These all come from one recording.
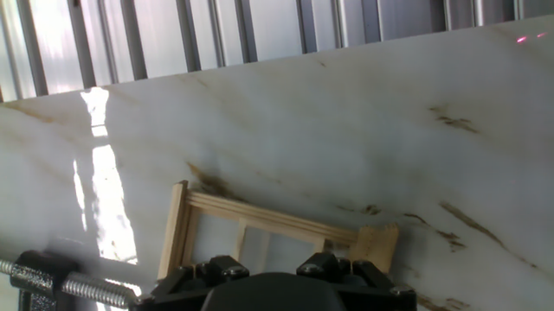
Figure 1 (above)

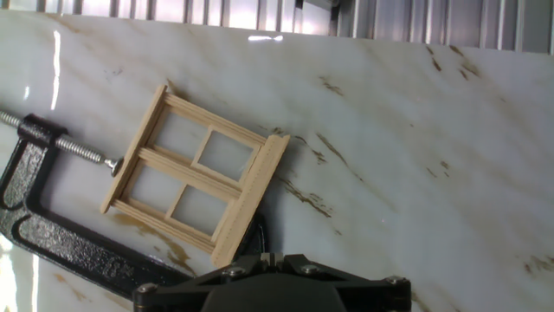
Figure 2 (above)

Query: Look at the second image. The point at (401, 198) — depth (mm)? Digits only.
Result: 426
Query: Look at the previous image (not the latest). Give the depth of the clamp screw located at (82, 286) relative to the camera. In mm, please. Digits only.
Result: 283
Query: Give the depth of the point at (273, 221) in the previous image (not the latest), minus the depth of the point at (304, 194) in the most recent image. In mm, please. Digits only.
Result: -170
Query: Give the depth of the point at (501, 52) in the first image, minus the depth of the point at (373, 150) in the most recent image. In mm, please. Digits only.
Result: -195
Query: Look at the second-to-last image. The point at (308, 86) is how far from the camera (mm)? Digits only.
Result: 254
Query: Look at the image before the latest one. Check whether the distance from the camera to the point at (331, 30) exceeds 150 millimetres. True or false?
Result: True.
